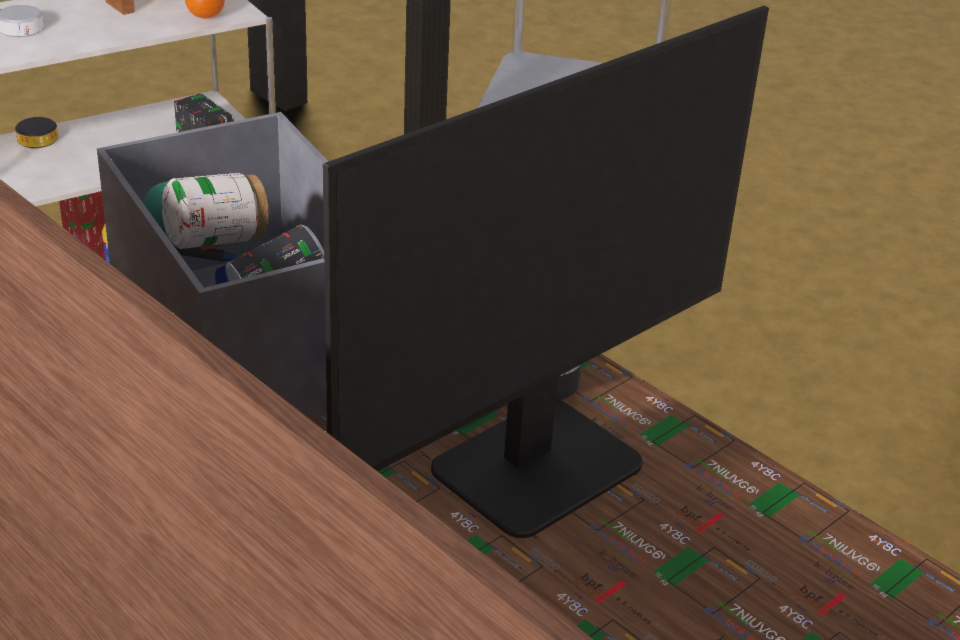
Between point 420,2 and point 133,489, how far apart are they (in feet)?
6.355

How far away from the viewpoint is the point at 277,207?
2069 millimetres

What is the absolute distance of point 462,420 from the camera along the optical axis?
158.0cm

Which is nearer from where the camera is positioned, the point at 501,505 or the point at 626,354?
the point at 501,505

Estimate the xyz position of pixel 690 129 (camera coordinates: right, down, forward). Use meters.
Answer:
(0.237, -0.215, 1.624)

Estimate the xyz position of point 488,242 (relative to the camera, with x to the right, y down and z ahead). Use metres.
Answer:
(0.009, -0.079, 1.468)

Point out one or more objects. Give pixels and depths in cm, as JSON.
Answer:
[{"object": "jar", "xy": [214, 209], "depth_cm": 177.6}]

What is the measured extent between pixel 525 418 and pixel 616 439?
151mm

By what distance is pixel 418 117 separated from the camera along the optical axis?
129.56 inches

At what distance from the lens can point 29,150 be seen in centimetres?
301.9

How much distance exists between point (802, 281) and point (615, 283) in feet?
7.547

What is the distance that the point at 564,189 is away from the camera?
1515 millimetres

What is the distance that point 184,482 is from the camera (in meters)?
1.314

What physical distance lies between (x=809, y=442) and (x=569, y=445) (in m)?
1.661

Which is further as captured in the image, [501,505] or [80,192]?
[80,192]

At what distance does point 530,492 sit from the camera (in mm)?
1684

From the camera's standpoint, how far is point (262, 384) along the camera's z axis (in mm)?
1171

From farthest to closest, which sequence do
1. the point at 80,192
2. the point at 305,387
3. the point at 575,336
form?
the point at 80,192 > the point at 305,387 > the point at 575,336
